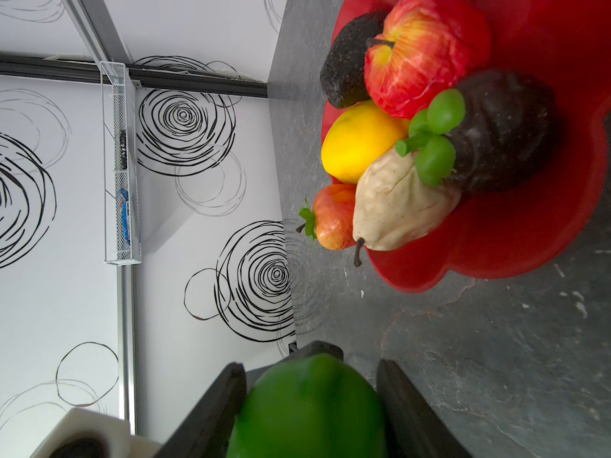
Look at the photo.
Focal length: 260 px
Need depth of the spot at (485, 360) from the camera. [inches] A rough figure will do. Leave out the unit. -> 7
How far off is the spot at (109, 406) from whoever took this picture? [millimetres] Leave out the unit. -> 584
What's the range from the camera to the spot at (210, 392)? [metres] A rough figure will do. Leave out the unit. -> 0.08
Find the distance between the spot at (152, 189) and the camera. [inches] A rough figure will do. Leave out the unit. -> 27
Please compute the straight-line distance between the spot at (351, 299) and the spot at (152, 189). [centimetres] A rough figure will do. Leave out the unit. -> 61
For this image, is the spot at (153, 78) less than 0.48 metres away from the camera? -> Nope
